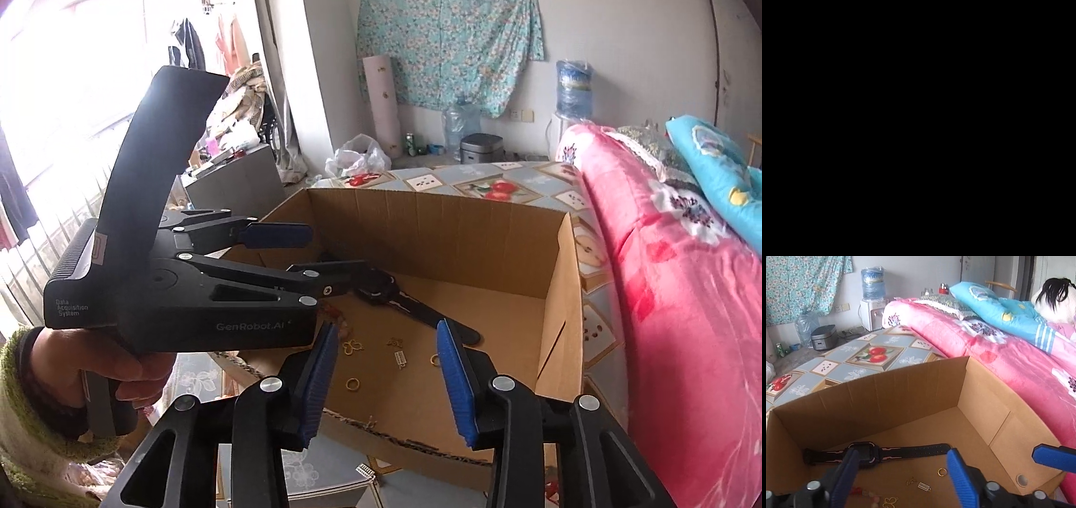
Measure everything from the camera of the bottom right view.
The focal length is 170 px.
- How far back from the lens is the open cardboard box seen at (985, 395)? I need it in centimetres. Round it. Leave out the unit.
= 25
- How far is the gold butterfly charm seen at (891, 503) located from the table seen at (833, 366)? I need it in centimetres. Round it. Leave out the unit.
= 38
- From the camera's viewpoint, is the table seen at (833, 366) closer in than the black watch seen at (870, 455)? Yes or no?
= no
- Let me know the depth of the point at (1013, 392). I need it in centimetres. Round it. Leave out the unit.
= 20
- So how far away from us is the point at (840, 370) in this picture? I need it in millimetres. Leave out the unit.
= 416
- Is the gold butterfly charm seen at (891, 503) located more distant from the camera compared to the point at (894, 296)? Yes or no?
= no
